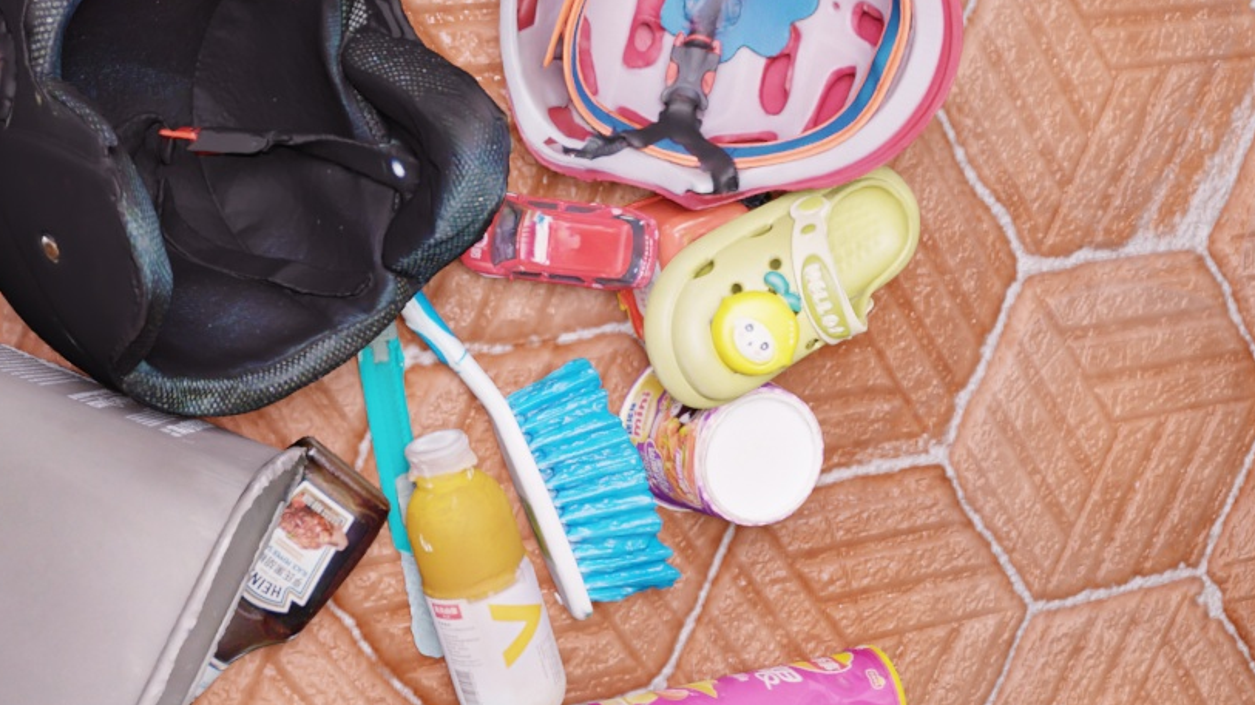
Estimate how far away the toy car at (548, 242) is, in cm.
82.3
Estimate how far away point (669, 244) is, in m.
0.819
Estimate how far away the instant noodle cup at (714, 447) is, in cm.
87.7
